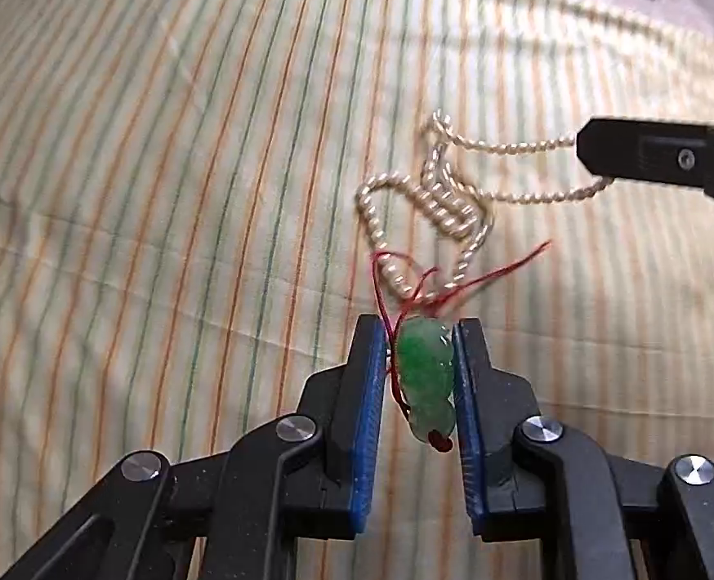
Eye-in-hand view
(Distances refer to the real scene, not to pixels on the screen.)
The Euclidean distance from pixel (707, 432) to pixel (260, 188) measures 20.2 cm.
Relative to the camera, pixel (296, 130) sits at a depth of 18.1 cm.
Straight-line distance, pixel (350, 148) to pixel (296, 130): 2.2 cm.
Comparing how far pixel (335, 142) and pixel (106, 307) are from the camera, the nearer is pixel (106, 307).
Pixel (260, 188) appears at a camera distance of 17.3 cm.
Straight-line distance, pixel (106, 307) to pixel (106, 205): 3.6 cm.
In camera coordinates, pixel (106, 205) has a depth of 16.1 cm.
